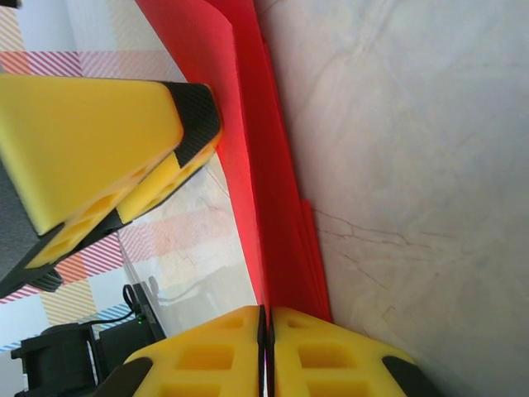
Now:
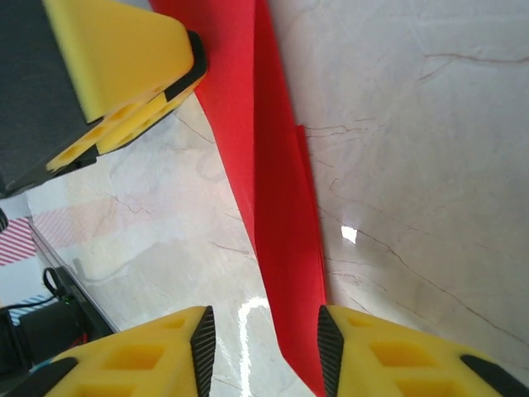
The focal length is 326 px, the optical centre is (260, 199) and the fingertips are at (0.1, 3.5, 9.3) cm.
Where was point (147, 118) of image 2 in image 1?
[168, 183]
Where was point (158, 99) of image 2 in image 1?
[165, 168]
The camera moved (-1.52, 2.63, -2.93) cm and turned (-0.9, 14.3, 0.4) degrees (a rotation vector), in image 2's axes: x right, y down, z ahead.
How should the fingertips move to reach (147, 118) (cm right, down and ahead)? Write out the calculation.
Match in image 1: (168, 183)
Lens distortion: small
Without the rotation = (168, 183) rotated by (0.9, -14.3, -0.4) degrees = (71, 177)
Disparity in x = 71 − 147 = -76 px
Pixels from centre = 71 − 260 = -189 px
Depth = (focal length × move right − pixels from centre × move ahead) / disparity = (326 × (-1.52) − (-189) × (-2.93)) / (-76) = (-495.52 − 553.77) / (-76) = -1049.29 / (-76) = 13.8 cm
Right of the camera = (x − centre x) × depth / focal length = (147 − 260) × 13.8 / 326 = -4.8 cm
Down from the camera = (y − centre y) × depth / focal length = (118 − 199) × 13.8 / 326 = -3.4 cm
From the fingertips = (right, down, depth) − fingertips = (-4.8, -3.4, 13.8) − (0.1, 3.5, 9.3) = (-4.9, -6.9, 4.5) cm
Between the fingers? no
